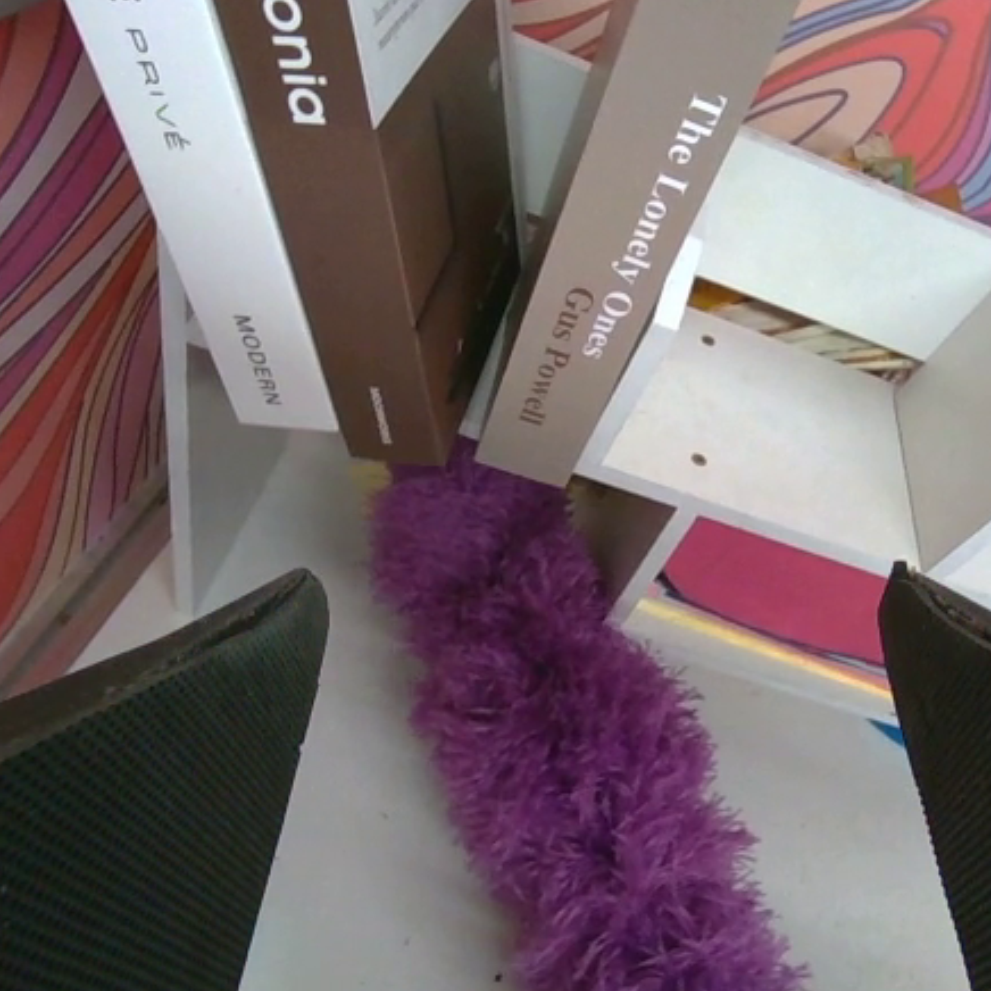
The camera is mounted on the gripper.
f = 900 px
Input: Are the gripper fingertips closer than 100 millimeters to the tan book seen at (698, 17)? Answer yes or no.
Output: no
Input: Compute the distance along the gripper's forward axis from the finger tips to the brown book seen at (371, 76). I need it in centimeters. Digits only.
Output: 17.2
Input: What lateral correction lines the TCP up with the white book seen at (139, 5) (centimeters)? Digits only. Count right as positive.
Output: -12.9
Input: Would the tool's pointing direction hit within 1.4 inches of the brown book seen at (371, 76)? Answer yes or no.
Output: no
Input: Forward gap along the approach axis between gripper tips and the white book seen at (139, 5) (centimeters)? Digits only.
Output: 17.7
